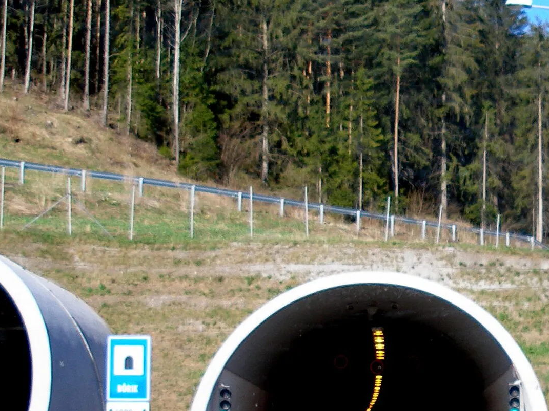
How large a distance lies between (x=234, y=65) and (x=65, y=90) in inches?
451

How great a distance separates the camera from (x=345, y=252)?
40711 millimetres

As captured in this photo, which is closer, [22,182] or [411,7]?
[22,182]

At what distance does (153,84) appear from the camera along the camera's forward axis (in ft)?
254

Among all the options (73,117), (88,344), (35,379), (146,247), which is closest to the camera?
(35,379)

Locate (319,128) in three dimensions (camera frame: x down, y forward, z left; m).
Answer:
(-5.02, 76.07, -2.95)

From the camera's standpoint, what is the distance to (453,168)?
257 ft

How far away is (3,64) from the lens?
7616 centimetres

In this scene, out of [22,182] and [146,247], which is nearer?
[146,247]

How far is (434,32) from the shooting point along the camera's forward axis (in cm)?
7751

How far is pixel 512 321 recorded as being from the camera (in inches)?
1457

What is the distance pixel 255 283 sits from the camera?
37.9m

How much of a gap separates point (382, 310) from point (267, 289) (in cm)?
579

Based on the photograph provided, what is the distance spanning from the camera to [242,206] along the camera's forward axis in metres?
57.7

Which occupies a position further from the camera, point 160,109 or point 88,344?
point 160,109

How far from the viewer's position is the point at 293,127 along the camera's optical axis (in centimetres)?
7602

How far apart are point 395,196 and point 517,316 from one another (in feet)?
120

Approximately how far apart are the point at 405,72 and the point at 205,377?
51.4 meters

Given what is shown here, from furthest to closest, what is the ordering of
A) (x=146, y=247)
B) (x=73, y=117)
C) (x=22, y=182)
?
1. (x=73, y=117)
2. (x=22, y=182)
3. (x=146, y=247)

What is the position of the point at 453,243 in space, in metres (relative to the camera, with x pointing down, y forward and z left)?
(1.40, 42.87, -6.63)

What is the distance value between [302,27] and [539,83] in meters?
16.7

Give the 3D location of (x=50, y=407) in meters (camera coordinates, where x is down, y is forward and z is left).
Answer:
(3.55, 20.22, 3.93)

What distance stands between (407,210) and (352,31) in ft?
40.7
